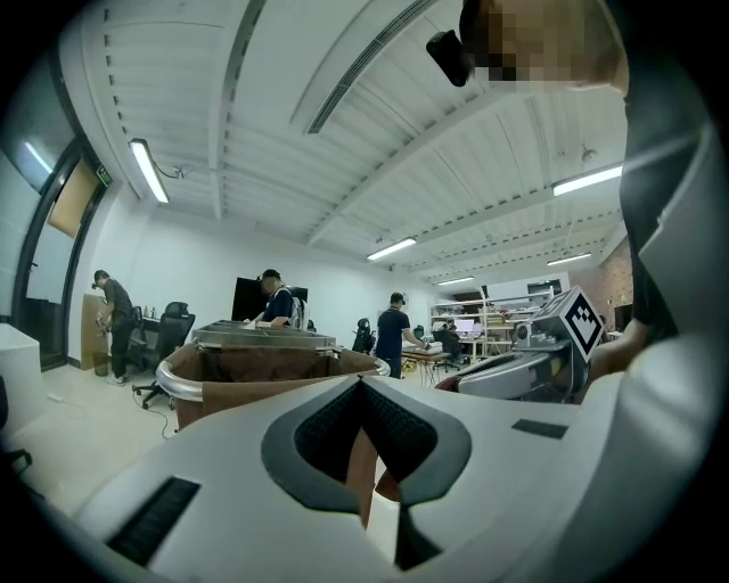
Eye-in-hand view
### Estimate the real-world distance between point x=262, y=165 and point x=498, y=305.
620.6 cm.

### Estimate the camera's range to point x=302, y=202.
250.3 cm.

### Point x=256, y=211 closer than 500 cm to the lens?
Yes.

